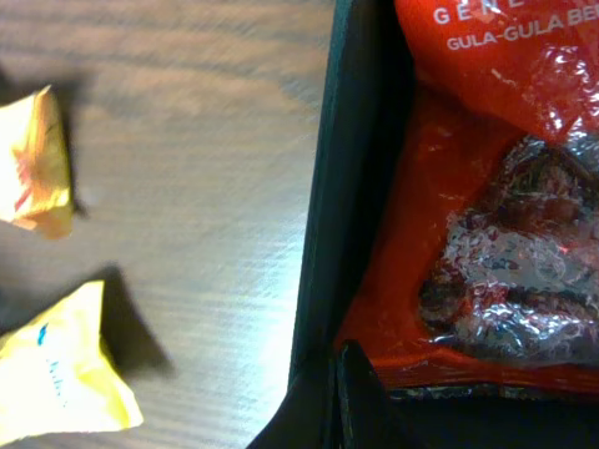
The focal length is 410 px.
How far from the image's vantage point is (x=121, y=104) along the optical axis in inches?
6.96

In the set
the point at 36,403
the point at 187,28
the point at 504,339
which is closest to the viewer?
the point at 504,339

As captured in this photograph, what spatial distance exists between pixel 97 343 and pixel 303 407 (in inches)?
5.87

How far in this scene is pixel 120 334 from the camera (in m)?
0.201

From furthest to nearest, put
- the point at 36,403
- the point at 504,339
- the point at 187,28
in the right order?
the point at 36,403 → the point at 187,28 → the point at 504,339

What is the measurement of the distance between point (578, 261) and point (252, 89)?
0.127 metres

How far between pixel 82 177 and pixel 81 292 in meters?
0.052

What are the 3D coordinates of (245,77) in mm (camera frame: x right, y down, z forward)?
(-21, -57, 158)

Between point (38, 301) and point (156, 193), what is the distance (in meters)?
0.092

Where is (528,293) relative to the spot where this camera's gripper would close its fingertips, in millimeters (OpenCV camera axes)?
(60, -14, 20)

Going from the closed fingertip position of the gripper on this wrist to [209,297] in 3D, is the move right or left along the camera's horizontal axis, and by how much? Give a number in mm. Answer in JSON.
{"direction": "left", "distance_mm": 47}

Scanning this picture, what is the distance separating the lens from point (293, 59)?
5.94 inches

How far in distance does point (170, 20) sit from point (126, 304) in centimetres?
12.6

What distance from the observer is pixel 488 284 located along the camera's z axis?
0.117 m

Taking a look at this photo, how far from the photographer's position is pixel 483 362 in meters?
0.119

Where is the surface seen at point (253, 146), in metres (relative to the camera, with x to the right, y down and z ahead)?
(-0.018, -0.031, 0.162)

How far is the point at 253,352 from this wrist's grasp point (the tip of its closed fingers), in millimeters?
92

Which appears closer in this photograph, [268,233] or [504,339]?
[504,339]

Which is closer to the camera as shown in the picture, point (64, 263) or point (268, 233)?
point (268, 233)

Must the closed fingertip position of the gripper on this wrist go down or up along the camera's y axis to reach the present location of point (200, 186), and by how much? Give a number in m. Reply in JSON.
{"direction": "up", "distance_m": 0.050}

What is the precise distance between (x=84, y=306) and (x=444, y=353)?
0.155m

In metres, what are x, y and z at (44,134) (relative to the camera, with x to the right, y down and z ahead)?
(-0.102, -0.036, 0.171)

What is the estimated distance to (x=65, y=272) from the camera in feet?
0.667

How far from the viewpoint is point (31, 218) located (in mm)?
177

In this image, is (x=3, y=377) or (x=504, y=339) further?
(x=3, y=377)

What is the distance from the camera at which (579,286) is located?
112 mm

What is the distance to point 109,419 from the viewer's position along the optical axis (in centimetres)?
18.0
